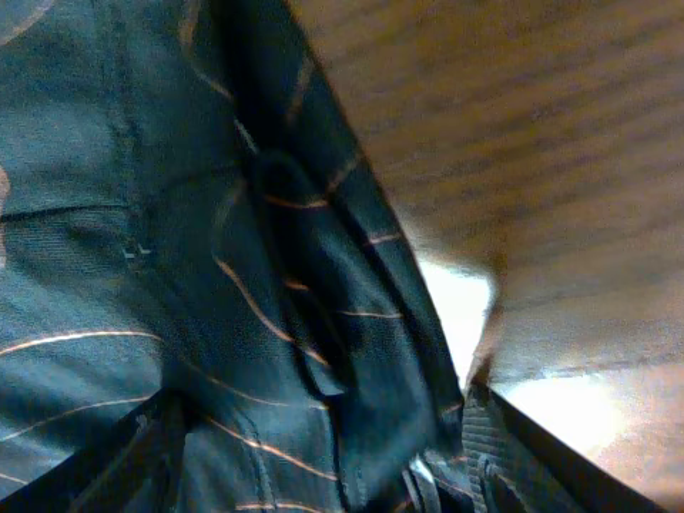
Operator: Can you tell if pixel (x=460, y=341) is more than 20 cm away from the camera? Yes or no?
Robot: no
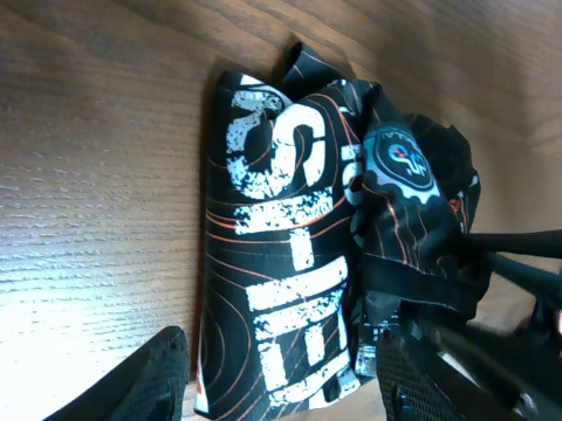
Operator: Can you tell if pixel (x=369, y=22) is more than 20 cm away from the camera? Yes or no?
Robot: yes
